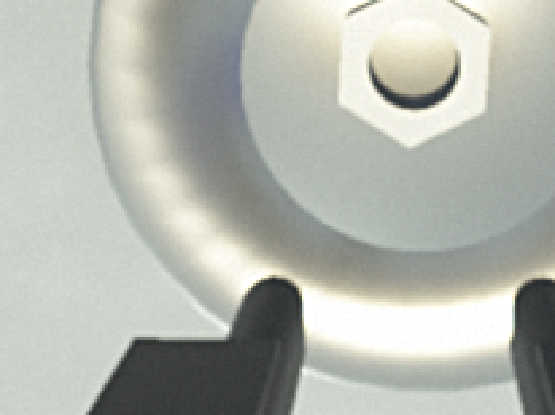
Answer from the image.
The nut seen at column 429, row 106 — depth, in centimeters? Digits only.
26.8
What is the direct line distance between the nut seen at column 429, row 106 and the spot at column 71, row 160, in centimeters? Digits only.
10.9
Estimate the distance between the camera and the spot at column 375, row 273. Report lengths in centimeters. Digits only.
30.0
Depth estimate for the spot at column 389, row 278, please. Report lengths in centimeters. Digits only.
29.9
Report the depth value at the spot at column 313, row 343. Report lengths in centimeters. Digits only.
30.1
